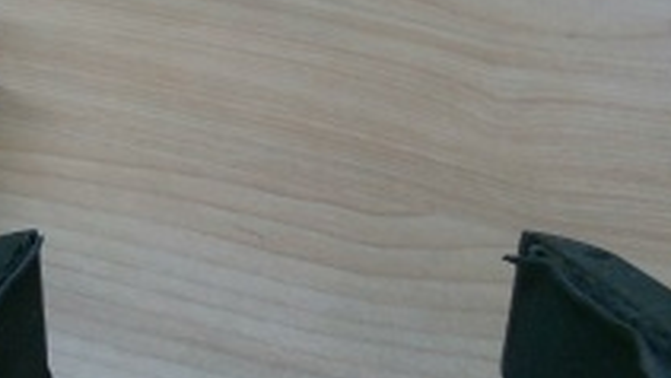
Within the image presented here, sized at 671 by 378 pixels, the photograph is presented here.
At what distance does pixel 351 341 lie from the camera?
0.538 feet

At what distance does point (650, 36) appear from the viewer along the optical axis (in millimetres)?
234

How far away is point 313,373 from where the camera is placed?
6.22 inches

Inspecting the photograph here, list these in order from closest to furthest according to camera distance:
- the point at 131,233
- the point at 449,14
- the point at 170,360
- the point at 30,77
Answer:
the point at 170,360 → the point at 131,233 → the point at 30,77 → the point at 449,14

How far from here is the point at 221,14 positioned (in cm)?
23.3

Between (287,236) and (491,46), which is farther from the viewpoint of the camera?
(491,46)

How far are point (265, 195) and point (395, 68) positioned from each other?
0.206 feet

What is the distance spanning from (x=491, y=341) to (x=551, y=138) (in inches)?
2.66

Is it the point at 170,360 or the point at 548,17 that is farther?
the point at 548,17

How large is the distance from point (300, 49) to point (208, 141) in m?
0.047

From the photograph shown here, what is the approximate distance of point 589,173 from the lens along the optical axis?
19.9 cm

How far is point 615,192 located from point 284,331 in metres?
0.096

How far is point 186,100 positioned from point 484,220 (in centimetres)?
9.3

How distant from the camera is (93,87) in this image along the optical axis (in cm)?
21.0

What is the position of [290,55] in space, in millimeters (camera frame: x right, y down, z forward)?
(-15, -42, 222)

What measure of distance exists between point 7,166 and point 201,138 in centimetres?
5.7

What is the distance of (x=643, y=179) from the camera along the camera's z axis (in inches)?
7.84

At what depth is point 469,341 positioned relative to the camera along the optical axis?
0.166 meters

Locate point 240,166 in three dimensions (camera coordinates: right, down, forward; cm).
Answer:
(-2.7, -0.6, 19.4)

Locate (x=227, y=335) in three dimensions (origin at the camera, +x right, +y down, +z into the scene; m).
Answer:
(-0.026, 0.035, 0.162)

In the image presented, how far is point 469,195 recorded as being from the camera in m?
0.192

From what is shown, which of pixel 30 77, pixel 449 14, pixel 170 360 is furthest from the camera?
pixel 449 14

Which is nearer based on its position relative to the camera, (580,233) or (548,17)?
(580,233)
